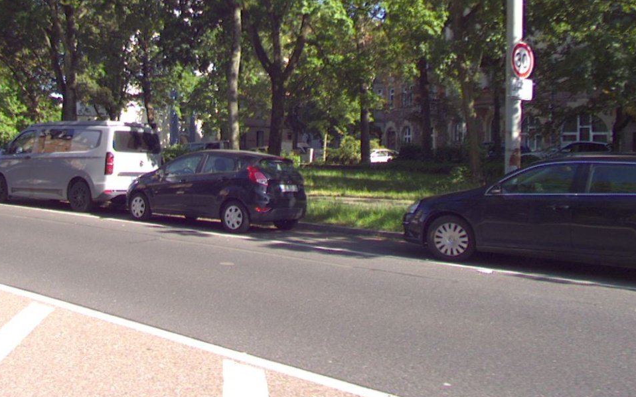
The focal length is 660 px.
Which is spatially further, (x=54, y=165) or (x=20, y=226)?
(x=54, y=165)

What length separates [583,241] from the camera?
28.3ft

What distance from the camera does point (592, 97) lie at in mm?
18347

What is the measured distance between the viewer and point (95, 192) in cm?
1378

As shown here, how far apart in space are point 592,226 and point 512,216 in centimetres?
91

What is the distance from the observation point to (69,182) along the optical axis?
14258 millimetres

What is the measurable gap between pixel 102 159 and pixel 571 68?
1145 cm

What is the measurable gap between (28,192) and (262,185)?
269 inches

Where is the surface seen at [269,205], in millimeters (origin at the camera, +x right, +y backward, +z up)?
(-847, -11467, -112)

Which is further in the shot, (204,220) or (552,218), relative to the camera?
(204,220)

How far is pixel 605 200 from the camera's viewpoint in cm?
854

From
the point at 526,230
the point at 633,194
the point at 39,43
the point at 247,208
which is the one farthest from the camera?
the point at 39,43

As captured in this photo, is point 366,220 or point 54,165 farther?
point 54,165

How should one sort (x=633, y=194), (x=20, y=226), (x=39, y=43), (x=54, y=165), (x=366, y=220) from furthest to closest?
1. (x=39, y=43)
2. (x=54, y=165)
3. (x=366, y=220)
4. (x=20, y=226)
5. (x=633, y=194)

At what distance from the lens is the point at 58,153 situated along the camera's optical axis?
14.4 meters

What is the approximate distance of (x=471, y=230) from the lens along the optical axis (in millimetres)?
9388

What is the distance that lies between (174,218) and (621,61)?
11.0 m

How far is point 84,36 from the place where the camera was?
24814 mm

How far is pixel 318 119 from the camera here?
142ft

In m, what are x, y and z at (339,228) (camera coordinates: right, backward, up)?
(0.34, -12.19, -0.51)

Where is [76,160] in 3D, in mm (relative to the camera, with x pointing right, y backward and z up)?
(-5334, -14064, 780)

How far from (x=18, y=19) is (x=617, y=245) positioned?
22.0 metres

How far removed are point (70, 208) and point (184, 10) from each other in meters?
13.6
